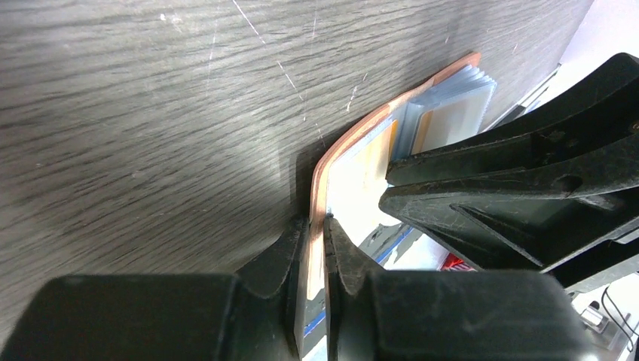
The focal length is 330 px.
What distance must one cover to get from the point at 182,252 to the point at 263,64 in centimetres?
6.3

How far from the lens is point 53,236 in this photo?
0.070 metres

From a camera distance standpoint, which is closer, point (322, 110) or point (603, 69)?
point (322, 110)

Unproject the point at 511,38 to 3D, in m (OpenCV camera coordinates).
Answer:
(0.153, -0.115, 0.257)

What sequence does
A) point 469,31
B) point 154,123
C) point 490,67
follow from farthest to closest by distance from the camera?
point 490,67
point 469,31
point 154,123

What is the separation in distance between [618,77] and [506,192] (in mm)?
69

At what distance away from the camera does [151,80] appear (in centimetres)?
6.9

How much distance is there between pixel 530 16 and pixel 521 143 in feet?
0.589

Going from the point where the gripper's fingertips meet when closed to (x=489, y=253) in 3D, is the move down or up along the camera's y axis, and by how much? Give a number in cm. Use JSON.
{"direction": "down", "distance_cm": 1.9}

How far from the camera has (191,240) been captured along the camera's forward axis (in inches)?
4.04

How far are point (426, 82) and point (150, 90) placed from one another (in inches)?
5.63

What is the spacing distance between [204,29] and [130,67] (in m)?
0.018

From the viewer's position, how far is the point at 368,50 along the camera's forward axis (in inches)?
4.77

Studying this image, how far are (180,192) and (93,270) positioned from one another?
0.093 feet

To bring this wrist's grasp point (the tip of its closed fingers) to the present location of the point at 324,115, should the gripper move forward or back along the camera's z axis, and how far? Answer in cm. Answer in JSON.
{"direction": "back", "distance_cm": 2.8}

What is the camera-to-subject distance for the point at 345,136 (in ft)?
0.448

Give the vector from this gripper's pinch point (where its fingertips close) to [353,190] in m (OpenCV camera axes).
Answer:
(0.020, -0.014, 0.017)

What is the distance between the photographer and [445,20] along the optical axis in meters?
0.156

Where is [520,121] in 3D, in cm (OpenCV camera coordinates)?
(10.1, -3.1, 16.3)

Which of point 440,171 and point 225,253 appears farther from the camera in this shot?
point 440,171

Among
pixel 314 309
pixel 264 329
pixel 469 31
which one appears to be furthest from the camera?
pixel 314 309

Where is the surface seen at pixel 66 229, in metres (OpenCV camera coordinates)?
(-0.056, 0.010, 0.071)

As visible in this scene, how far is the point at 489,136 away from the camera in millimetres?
166

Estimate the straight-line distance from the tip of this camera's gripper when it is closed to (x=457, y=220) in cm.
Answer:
7.2

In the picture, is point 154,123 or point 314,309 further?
point 314,309

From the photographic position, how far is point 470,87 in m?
0.179

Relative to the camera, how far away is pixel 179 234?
0.097 m
